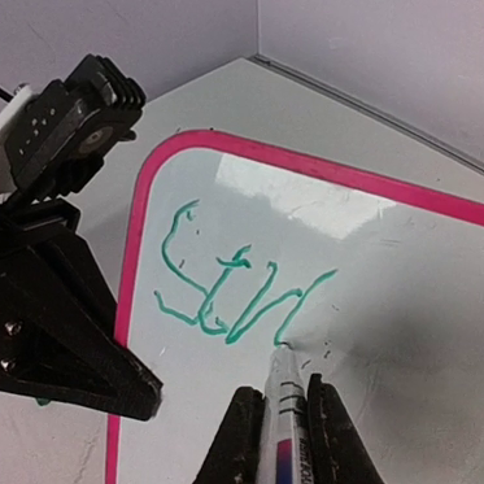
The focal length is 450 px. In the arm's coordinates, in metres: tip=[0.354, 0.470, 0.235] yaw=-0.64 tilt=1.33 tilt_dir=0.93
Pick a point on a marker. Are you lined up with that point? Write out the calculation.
Marker: at (284, 465)
Where the gripper would land if lowered vertically: (292, 403)
Error right in the image: about -0.002 m
Error up in the image: about -0.021 m
Image right, in the arm's axes = (cos(yaw), sin(yaw)) = (cos(-0.64), sin(-0.64)) = (0.802, -0.597)
Image up, in the arm's axes = (-sin(yaw), cos(yaw)) = (0.597, 0.802)
Move = error right * image right + error up * image up = -0.002 * (0.802, -0.597) + (-0.021) * (0.597, 0.802) = (-0.014, -0.016) m
Goal = tip + move = (0.354, 0.470) + (-0.014, -0.016) = (0.340, 0.454) m
Length of the move = sqrt((-0.014)^2 + (-0.016)^2) = 0.021 m
Lined up (within 0.02 m)? 0.021 >= 0.02, so no
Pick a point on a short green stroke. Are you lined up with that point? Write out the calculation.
Short green stroke: at (249, 315)
Where the gripper would land if lowered vertically: (292, 403)
Error right in the image: about -0.012 m
Error up in the image: about 0.043 m
Image right, in the arm's axes = (cos(yaw), sin(yaw)) = (cos(-0.64), sin(-0.64)) = (0.802, -0.597)
Image up, in the arm's axes = (-sin(yaw), cos(yaw)) = (0.597, 0.802)
Move = error right * image right + error up * image up = -0.012 * (0.802, -0.597) + 0.043 * (0.597, 0.802) = (0.016, 0.042) m
Goal = tip + move = (0.354, 0.470) + (0.016, 0.042) = (0.370, 0.512) m
Length of the move = sqrt(0.016^2 + 0.042^2) = 0.045 m
Lined up (within 0.02 m)? 0.045 >= 0.02, so no
